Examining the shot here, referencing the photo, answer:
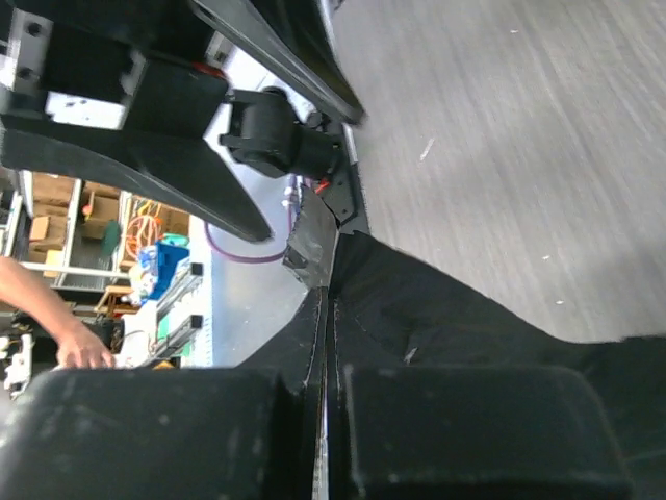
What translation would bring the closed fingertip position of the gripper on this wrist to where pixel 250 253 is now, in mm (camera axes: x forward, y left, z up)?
(556, 143, 11)

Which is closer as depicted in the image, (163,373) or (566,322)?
(163,373)

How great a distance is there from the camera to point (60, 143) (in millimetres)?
174

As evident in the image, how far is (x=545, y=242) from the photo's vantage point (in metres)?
0.306

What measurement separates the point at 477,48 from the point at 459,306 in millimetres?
244

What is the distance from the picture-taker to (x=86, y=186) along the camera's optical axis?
3511mm

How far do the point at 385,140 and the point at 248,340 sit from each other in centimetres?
39.2

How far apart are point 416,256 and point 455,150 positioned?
0.355ft

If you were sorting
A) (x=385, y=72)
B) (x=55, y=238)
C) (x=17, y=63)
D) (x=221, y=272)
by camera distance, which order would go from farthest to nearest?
(x=55, y=238)
(x=221, y=272)
(x=385, y=72)
(x=17, y=63)

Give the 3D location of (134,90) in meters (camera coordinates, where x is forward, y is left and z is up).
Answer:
(0.192, 0.095, 0.076)

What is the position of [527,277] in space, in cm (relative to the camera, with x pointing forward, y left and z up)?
(31.3, -14.9, -2.2)

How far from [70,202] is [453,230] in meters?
3.815

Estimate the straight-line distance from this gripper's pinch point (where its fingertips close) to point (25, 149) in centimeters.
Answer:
14.3

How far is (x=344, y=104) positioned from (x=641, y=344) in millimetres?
235

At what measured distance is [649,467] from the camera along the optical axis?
23.4cm

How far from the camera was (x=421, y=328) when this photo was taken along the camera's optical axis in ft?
1.197

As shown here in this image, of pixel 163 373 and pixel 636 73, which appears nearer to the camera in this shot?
pixel 163 373

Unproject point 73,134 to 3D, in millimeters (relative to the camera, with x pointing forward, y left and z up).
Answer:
(180, 116, 51)

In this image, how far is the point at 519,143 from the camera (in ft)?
1.098

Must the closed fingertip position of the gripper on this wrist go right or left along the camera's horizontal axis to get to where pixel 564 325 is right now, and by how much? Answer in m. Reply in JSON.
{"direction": "right", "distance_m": 0.166}

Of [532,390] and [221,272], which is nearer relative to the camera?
[532,390]

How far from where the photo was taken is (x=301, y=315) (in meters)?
0.113

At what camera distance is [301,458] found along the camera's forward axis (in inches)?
2.38

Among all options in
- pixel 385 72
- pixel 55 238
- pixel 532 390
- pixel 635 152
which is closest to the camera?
pixel 532 390

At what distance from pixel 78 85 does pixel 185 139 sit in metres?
0.056

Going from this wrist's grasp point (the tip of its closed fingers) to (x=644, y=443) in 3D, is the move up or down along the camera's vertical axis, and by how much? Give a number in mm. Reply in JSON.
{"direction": "down", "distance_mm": 96}

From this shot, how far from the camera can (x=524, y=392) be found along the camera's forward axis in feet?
0.107
